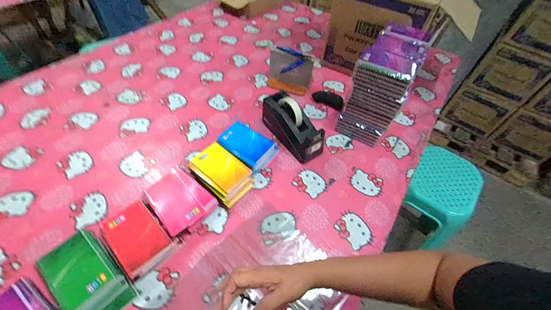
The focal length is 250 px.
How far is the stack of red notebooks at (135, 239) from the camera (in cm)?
51.4
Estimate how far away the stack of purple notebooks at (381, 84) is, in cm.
71.9
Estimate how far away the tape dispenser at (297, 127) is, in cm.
69.4
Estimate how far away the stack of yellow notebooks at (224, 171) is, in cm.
61.8
